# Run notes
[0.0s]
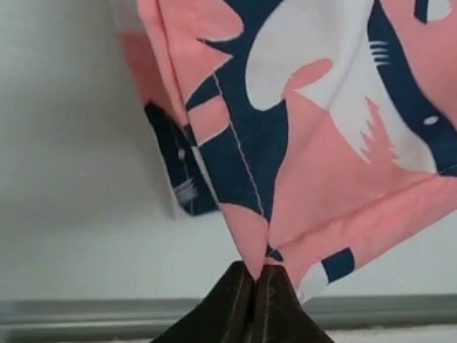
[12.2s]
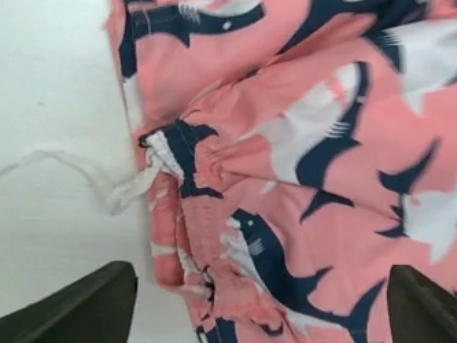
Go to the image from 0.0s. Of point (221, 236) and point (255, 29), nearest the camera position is point (255, 29).
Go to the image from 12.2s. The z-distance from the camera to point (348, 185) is 346 mm.
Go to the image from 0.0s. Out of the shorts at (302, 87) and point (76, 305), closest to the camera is the shorts at (302, 87).
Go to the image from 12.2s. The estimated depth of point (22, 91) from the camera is 353 mm.
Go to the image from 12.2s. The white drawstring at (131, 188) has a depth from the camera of 376 mm.
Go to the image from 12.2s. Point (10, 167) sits 363 mm from the camera.
